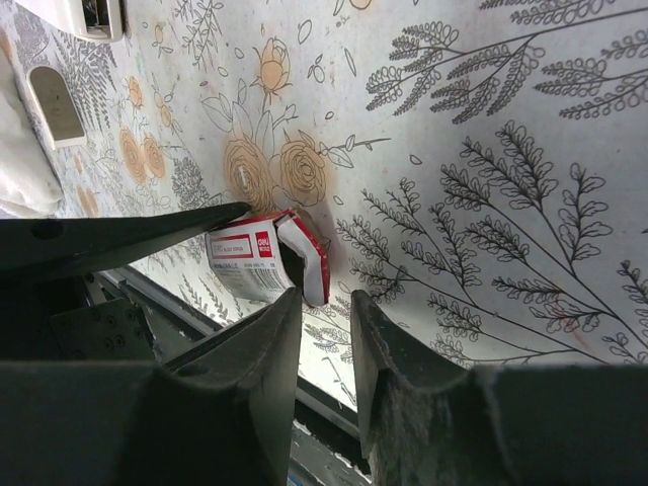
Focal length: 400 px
1. In this picture, how far from the camera is pixel 299,267?
I'd estimate 15.8 cm.
2. I need to know which of pixel 432,293 and pixel 203,371 is farther from the camera.
Pixel 432,293, by depth.
3. What is the direct line distance between pixel 362,324 and pixel 432,293?
That's roughly 3.3 cm.
4. Looking at this photo, is pixel 362,324 farther from the camera than pixel 196,308?
No.
5. how far away is pixel 84,173 from the camera in this shot
It's 40.2 cm away.
6. How far are pixel 203,371 and pixel 196,308 from each other?
Straight line: 23.8 cm.
